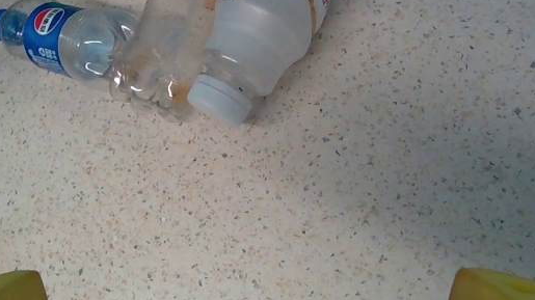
Operator: If a robot misplaced the frosted white bottle seen at [272, 6] onto the blue-capped bottle seen at [71, 42]'s location, which direction in the image fixes it, right or left?
Robot: right
Operator: If this photo were flipped horizontally, which side of the blue-capped bottle seen at [71, 42] would the frosted white bottle seen at [272, 6] appear on, right or left?
Robot: left
